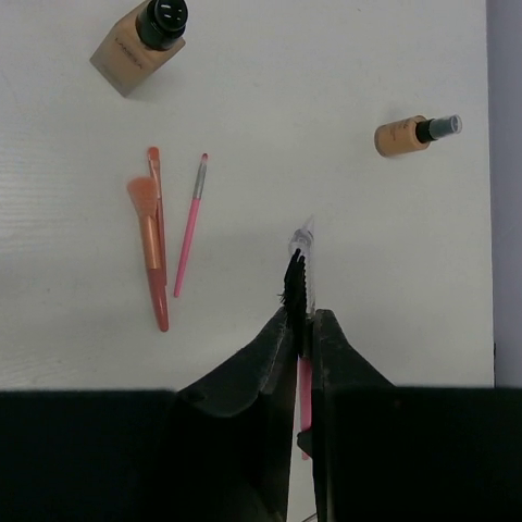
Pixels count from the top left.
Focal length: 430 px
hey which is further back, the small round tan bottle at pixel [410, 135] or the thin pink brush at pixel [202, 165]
The small round tan bottle
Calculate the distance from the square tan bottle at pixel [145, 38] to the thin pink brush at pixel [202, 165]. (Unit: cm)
11.3cm
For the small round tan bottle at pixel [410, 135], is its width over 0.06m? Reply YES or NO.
NO
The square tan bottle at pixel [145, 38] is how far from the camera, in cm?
24.2cm
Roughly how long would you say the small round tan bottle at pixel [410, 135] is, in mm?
95mm
